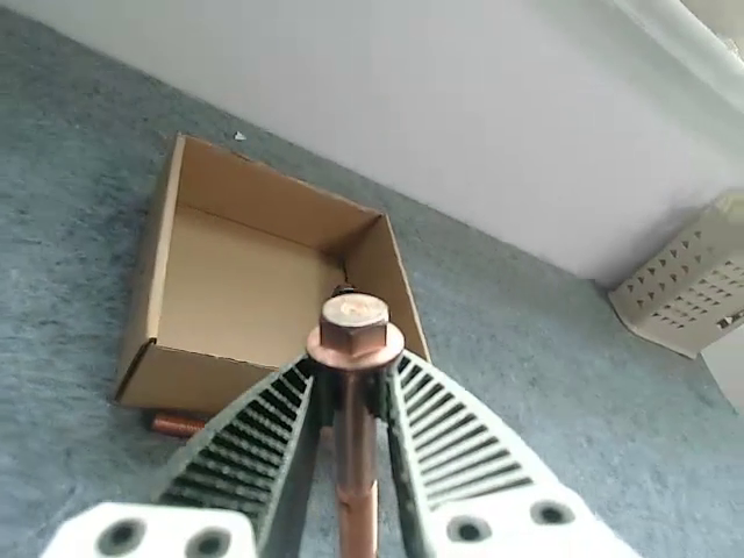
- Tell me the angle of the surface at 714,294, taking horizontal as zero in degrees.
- 89 deg
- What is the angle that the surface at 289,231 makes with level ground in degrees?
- 87 deg
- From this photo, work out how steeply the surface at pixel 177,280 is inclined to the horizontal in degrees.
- 1 deg
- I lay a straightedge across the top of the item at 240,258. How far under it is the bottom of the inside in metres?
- 0.049 m
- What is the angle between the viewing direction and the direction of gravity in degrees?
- 56 deg
